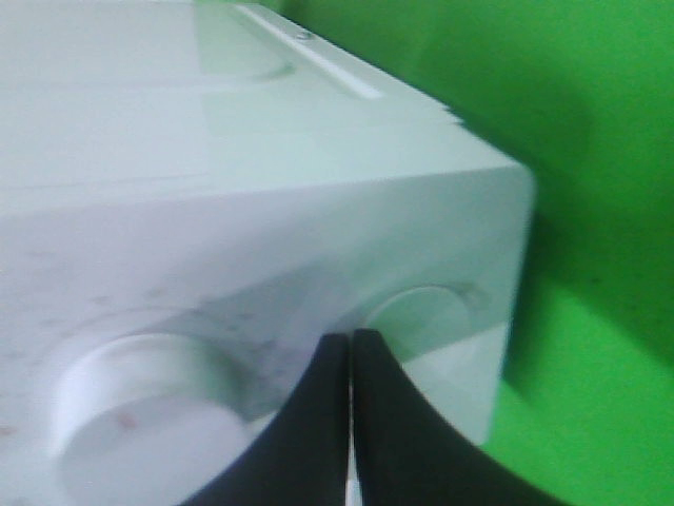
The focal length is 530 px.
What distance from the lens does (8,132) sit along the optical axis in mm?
113

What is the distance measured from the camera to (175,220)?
97mm

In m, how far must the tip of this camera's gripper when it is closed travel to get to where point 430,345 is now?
0.025

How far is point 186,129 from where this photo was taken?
0.126 m

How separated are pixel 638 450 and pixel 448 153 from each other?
8.2 centimetres

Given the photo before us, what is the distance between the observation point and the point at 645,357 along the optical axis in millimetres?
119

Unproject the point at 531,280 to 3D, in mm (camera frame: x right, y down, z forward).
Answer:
(55, 14, 150)

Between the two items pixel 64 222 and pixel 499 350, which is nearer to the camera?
pixel 64 222

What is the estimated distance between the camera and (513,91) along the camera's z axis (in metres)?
0.150

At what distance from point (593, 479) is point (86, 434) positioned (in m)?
0.121

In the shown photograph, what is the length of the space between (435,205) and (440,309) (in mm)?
27

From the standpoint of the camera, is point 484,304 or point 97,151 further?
point 484,304

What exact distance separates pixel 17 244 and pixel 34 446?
0.048 m

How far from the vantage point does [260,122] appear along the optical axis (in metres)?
0.135

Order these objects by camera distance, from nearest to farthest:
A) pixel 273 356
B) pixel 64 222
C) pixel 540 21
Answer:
1. pixel 64 222
2. pixel 273 356
3. pixel 540 21

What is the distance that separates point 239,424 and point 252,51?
0.479 feet

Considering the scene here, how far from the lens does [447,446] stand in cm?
7.6

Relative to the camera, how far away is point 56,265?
0.094 meters

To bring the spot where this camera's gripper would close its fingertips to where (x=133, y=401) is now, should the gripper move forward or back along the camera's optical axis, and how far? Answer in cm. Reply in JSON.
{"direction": "back", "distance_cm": 2.6}

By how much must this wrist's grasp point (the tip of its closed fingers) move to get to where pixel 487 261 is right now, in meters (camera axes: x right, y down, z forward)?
(0.036, -0.024, 0.006)

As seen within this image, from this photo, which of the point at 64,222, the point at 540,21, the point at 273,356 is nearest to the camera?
the point at 64,222

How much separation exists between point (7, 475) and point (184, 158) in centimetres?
7.9

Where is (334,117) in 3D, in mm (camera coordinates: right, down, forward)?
(-1, -32, 145)

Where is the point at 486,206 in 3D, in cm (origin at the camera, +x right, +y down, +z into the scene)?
(3.4, -0.6, 12.1)

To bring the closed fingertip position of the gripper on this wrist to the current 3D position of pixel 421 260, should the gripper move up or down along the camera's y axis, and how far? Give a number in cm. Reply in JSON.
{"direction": "up", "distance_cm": 2.5}

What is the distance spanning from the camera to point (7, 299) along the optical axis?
95 millimetres
